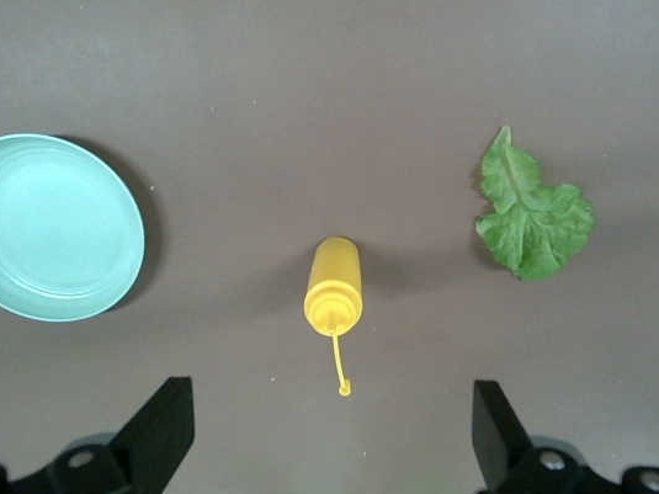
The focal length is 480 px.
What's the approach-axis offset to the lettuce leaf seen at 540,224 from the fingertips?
Approx. 351 millimetres
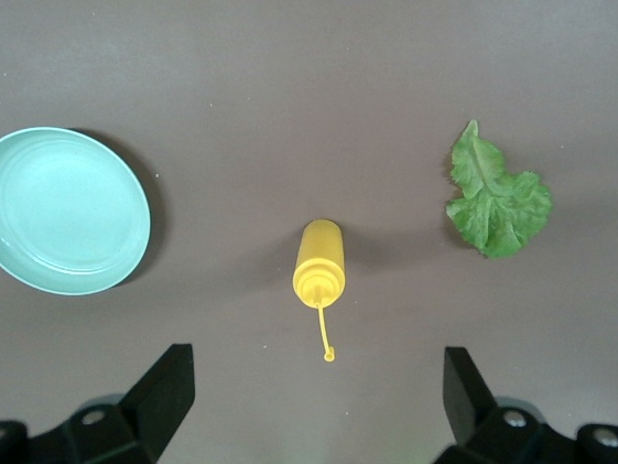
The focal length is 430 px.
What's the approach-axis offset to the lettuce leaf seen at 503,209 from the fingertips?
Approx. 351 millimetres
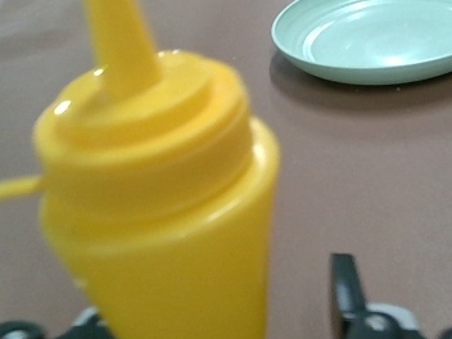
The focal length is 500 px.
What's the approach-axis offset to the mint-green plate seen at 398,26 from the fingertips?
Approx. 273 millimetres
